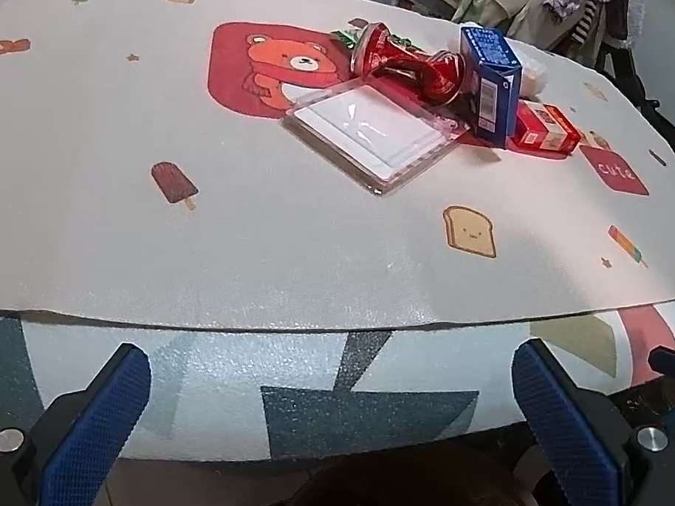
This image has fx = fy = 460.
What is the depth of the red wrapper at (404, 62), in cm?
41.2
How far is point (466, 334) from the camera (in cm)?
25.2
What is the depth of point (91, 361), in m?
0.18
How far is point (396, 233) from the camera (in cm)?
29.1
